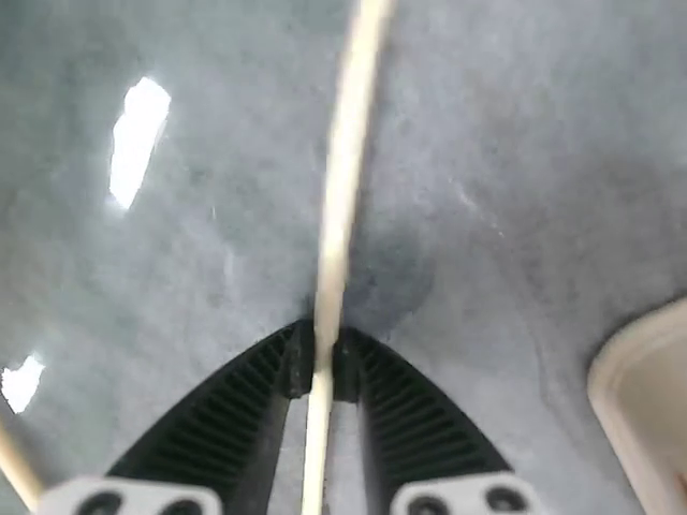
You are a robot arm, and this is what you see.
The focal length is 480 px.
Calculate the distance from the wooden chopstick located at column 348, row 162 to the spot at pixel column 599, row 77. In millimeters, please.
51 mm

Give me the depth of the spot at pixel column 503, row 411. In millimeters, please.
128 mm

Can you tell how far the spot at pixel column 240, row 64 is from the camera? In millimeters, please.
93 mm

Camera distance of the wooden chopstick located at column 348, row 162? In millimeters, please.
100 mm

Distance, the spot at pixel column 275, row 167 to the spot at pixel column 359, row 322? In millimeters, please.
41 mm

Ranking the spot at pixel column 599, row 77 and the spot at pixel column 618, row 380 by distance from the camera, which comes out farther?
the spot at pixel column 618, row 380

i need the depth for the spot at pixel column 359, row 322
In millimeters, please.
115 mm

